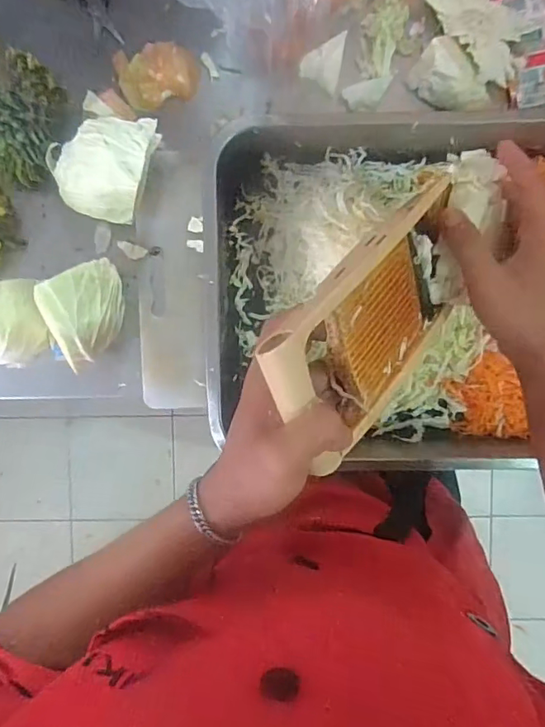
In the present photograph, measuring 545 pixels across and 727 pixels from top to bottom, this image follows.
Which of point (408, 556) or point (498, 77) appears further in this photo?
point (498, 77)

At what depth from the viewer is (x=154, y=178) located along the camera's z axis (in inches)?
21.68

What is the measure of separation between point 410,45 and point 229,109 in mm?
205

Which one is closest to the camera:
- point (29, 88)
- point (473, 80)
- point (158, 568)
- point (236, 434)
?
point (236, 434)

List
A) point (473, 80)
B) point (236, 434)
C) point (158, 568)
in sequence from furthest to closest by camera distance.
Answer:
point (473, 80) > point (158, 568) > point (236, 434)

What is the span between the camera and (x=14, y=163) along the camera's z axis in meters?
0.50

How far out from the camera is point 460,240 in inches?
14.77

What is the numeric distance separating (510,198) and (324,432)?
26.7 cm

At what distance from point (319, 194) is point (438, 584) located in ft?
1.20

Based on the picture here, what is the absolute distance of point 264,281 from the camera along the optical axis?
0.54 m

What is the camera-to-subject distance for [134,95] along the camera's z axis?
53.2cm

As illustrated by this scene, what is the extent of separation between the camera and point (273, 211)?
0.54 meters

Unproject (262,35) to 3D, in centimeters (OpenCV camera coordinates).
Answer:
(-1.1, -32.2, 49.4)

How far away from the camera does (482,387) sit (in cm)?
54.5

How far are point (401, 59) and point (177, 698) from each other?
61.0cm

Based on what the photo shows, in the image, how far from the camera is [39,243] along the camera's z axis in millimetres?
545

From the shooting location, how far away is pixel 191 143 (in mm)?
550

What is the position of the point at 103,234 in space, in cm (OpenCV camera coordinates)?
(-18.7, -14.2, 54.3)

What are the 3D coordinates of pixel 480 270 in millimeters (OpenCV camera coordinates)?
(153, -69, 378)

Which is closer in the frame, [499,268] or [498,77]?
[499,268]

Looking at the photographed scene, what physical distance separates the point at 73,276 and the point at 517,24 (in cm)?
53.7

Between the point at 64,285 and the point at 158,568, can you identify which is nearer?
the point at 158,568

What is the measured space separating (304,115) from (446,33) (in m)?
0.16
